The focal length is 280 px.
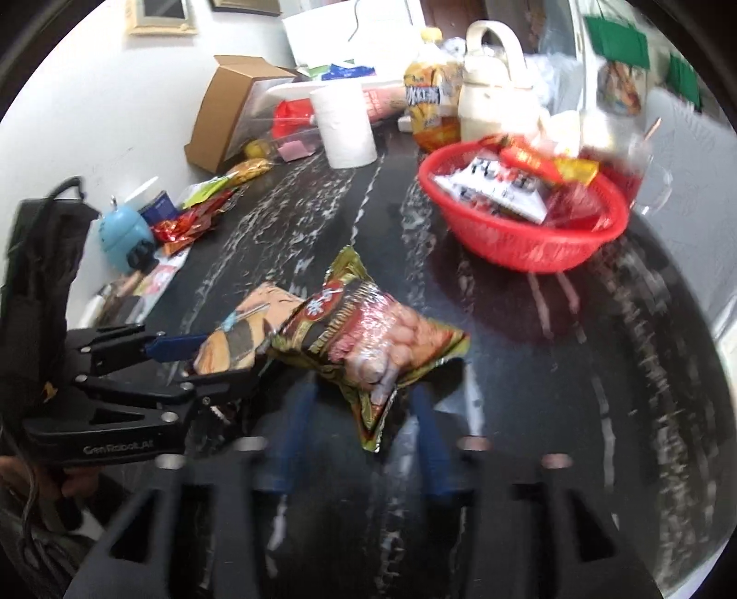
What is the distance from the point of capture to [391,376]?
12.5 centimetres

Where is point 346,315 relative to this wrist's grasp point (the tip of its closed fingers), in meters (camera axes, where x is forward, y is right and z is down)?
(0.006, -0.009, -0.036)

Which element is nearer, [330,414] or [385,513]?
[385,513]

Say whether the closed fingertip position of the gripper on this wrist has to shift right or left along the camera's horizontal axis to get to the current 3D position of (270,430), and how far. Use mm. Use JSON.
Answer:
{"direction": "left", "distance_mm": 31}

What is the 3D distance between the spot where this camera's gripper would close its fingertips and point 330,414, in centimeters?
3.8

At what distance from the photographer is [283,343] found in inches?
5.47

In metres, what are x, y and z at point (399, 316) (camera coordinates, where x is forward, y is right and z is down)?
(0.136, 0.018, 0.001)

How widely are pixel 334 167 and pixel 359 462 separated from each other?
39.7 cm

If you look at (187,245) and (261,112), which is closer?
(187,245)

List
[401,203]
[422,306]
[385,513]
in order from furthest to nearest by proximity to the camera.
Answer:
[401,203] → [422,306] → [385,513]

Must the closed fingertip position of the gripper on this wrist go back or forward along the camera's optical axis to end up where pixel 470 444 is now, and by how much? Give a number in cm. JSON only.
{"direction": "back", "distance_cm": 5.3}

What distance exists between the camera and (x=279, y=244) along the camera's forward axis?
280mm

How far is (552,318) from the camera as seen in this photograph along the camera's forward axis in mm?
160

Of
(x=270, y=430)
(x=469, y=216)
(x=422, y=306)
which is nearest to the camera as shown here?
(x=270, y=430)

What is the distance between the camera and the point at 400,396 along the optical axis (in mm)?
153

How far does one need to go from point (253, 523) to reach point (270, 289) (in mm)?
170

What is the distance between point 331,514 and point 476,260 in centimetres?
20.0

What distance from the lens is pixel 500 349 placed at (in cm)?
15.7

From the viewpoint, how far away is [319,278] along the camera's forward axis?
23.1cm

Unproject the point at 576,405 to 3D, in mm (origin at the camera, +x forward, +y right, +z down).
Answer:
(121, 122, 51)

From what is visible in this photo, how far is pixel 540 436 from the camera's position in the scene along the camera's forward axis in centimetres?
11.9

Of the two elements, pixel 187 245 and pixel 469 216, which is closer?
pixel 469 216

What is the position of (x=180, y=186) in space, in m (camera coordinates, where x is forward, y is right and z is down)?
(0.471, -0.388, -0.274)

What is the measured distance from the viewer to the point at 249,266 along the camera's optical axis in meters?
0.267

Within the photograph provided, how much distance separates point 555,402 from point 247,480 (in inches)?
6.03

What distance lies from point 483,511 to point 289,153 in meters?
0.558

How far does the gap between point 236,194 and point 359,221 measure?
28.8 cm
